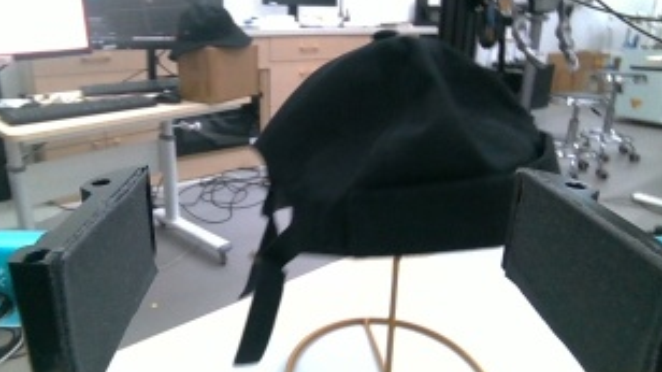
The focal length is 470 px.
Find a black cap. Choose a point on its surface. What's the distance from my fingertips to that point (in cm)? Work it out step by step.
Where the fingertips would meet: at (326, 197), depth ~ 11.2 cm
Black cap: at (205, 29), depth ~ 150.5 cm
Forward = object depth - fingertip depth = 150.5 - 11.2 = 139.3 cm
Right of the fingertips ~ -25.8 cm
Down from the fingertips ~ -46.3 cm
Total distance = sqrt(forward**2 + right**2 + down**2) = sqrt(139.3**2 + (-25.8)**2 + (-46.3)**2) = 149.0 cm
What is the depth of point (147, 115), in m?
1.38
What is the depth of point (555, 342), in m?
0.40
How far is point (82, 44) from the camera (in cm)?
153.6
